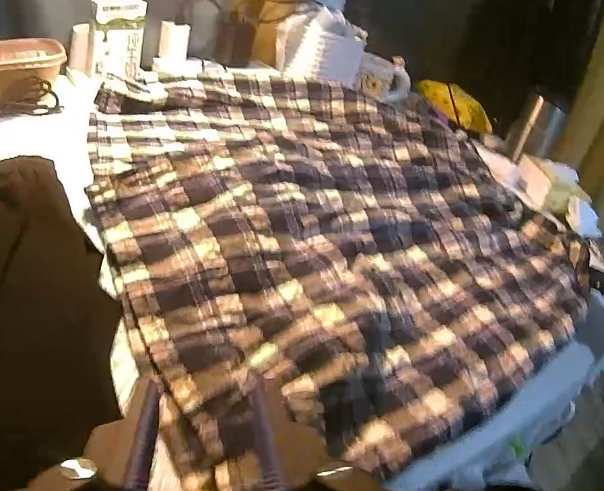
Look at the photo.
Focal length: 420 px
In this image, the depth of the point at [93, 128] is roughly 352 mm.
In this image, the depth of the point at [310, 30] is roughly 525 mm.
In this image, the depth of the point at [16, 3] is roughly 362 mm.
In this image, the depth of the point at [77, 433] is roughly 142 mm.
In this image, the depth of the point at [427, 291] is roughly 305 mm.
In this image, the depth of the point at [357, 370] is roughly 205 mm.
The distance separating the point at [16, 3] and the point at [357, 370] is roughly 546 mm.
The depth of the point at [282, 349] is 209 mm.
